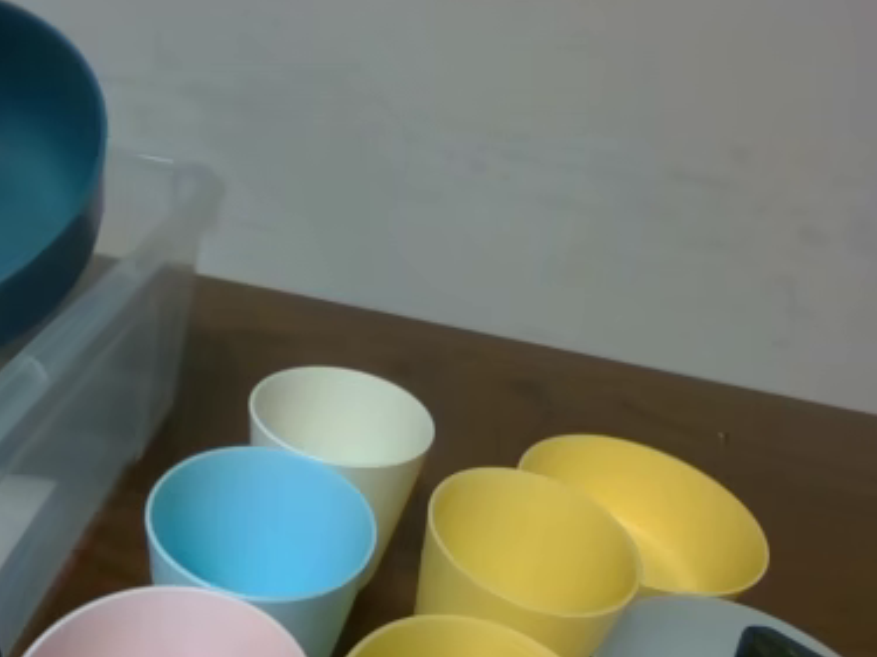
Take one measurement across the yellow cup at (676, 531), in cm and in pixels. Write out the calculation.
Physical span ~ 10.6 cm
Endpoints: (583, 436), (737, 593)
Span in pixels = sqrt((737 - 583)**2 + (593 - 436)**2) = 220 px
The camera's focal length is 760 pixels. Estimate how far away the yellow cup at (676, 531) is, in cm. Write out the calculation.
Distance = focal length * physical span / span in pixels = 760 * 10.6 / 220 = 36.6 cm
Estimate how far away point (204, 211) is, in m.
0.366
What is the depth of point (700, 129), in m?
0.521
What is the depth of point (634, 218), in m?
0.556
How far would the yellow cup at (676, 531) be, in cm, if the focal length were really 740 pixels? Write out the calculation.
Distance = focal length * physical span / span in pixels = 740 * 10.6 / 220 = 35.7 cm
